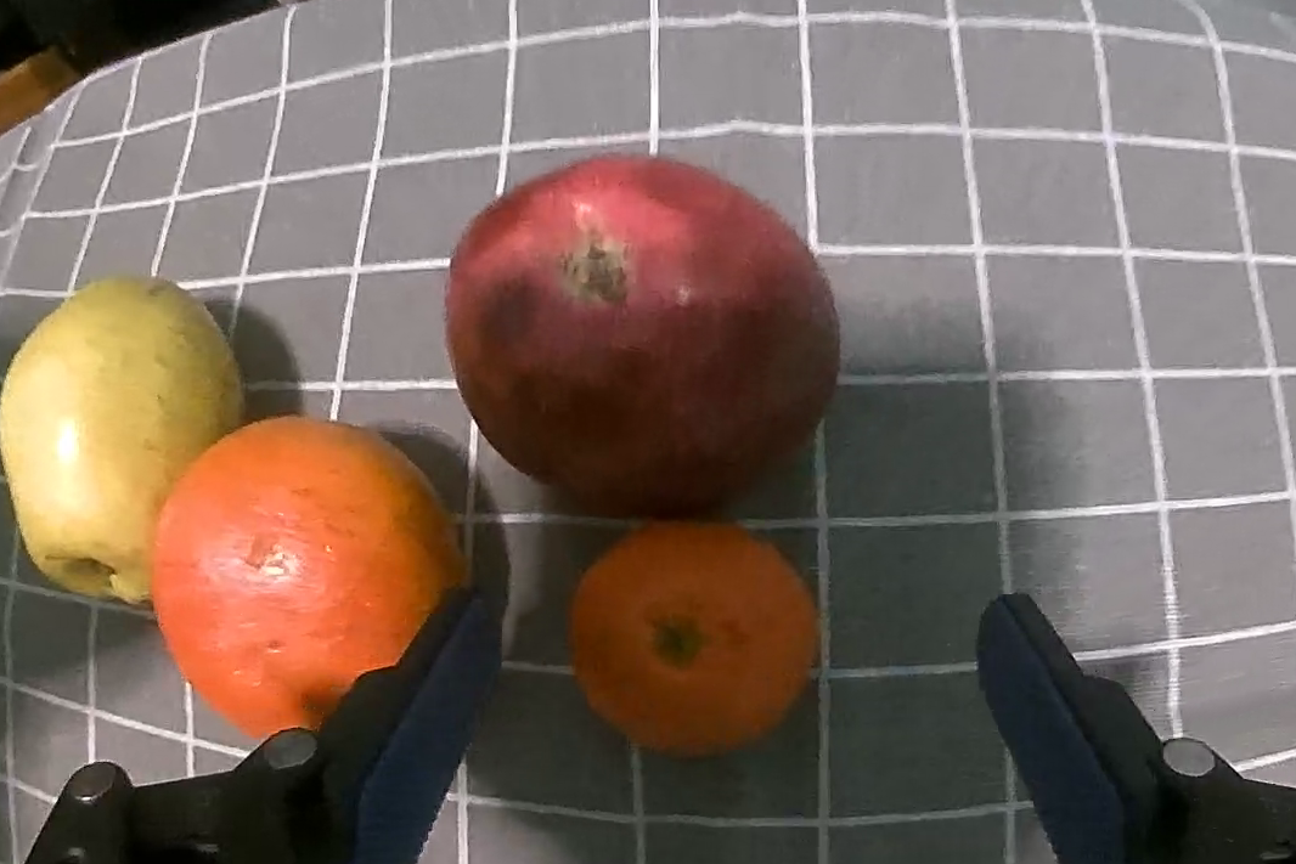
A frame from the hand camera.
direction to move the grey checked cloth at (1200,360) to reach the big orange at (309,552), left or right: left
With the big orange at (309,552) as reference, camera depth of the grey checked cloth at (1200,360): farther.
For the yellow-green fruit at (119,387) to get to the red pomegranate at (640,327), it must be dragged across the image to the right.
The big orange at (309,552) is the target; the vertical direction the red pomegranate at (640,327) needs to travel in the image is down.
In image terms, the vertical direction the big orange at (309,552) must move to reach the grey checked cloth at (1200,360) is up.
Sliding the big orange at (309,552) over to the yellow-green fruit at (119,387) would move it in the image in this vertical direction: up.
